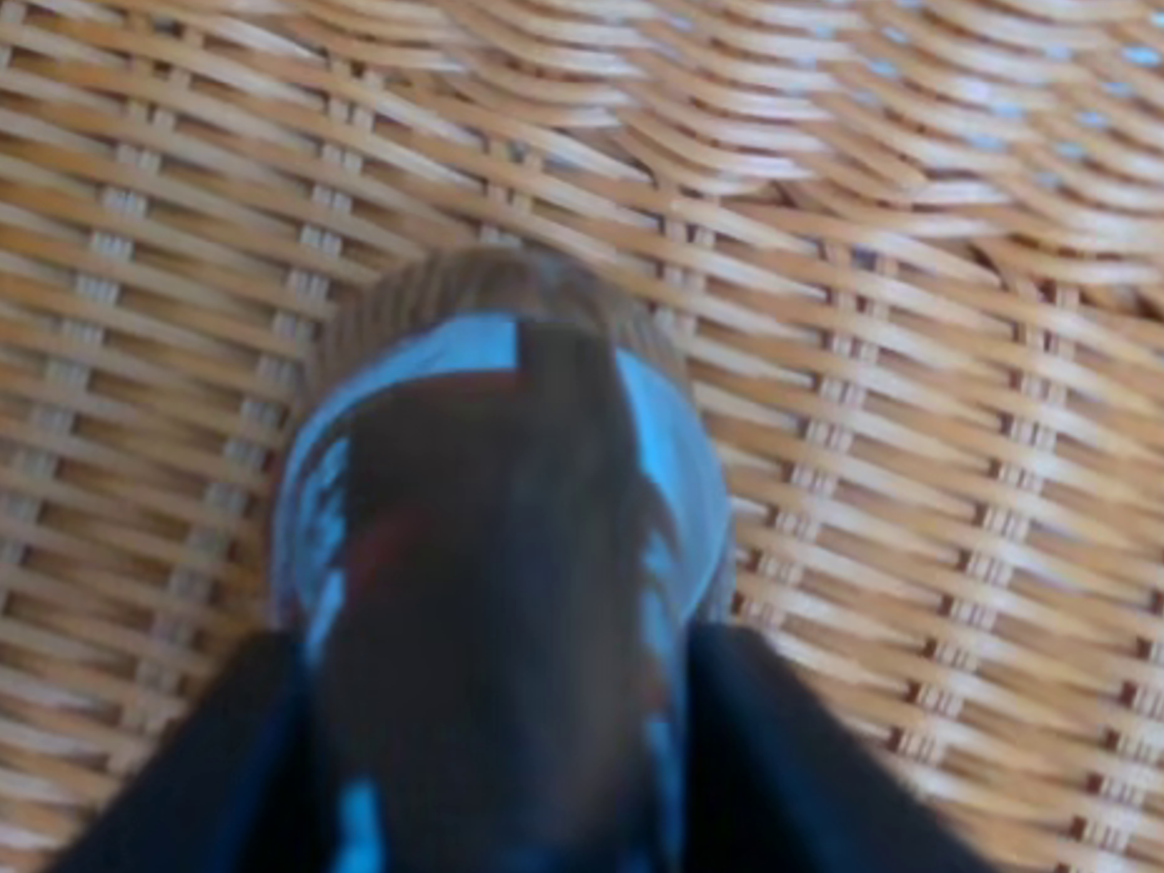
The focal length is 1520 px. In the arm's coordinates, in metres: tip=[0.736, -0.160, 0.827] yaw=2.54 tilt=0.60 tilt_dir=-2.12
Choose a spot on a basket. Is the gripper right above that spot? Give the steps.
Basket: pixel (68, 73)
Spot straight below the gripper: (482, 720)
Error right in the image ≈ -0.051 m
Error up in the image ≈ 0.080 m
Image right, in the arm's axes = (cos(yaw), sin(yaw)) = (cos(2.54), sin(2.54)) = (-0.824, 0.566)
Image up, in the arm's axes = (-sin(yaw), cos(yaw)) = (-0.566, -0.824)
Move = error right × image right + error up × image up = -0.051 × (-0.824, 0.566) + 0.080 × (-0.566, -0.824) = (-0.003, -0.095) m
Goal = tip + move = (0.736, -0.160) + (-0.003, -0.095) = (0.733, -0.255) m
Distance to move = √((-0.003)² + (-0.095)²) = 0.095 m
Lined up (within 0.02 m)? 0.095 ≥ 0.02, so no
